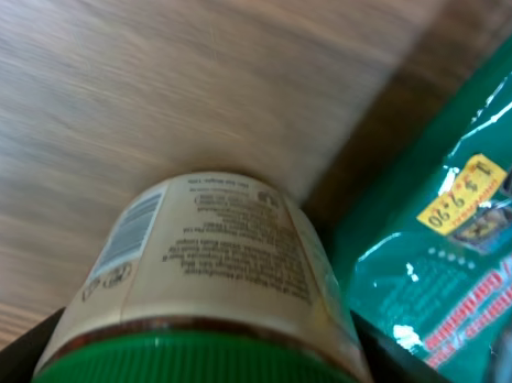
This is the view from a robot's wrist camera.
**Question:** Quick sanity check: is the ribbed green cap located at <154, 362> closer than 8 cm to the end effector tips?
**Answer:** yes

